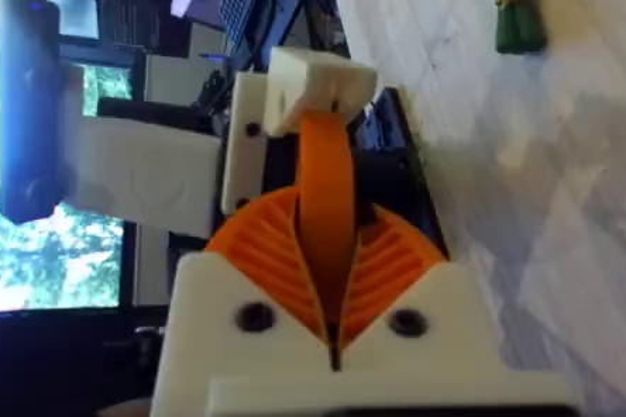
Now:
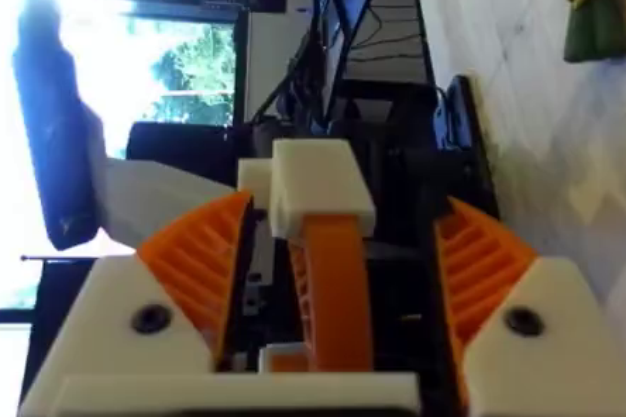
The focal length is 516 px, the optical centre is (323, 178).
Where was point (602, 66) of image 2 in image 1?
[522, 58]
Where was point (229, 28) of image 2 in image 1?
[124, 72]
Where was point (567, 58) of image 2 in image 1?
[498, 48]
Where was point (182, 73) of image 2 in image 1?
hidden
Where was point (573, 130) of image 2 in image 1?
[499, 115]
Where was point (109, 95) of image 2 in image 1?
out of view
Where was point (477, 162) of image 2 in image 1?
[410, 160]
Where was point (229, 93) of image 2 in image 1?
hidden
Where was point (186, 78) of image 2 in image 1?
hidden
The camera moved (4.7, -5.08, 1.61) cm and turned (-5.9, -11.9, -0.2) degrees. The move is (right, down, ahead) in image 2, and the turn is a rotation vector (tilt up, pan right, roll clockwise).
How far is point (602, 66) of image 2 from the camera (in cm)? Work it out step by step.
Match in image 1: (522, 58)
Lens distortion: small
Without the rotation = (522, 58) rotated by (5.9, 11.9, 0.2) degrees = (668, -16)
Parallax in y = -16 − 66 = -82 px
Pixels from centre = -16 − 178 = -194 px
Depth = (focal length × move down − pixels from centre × move ahead) ÷ parallax = (516 × (-5.08) − (-194) × 1.61) ÷ (-82) = (-2621.28 − (-312.34)) ÷ (-82) = -2308.94 ÷ (-82) = 28.2 cm
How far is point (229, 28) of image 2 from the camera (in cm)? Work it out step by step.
Match in image 1: (124, 72)
Lens distortion: small
Without the rotation = (124, 72) rotated by (5.9, 11.9, 0.2) degrees = (237, 22)
Parallax in x = 237 − 229 = 8 px, too small to triangulate
Depth ≈ 353.2 cm
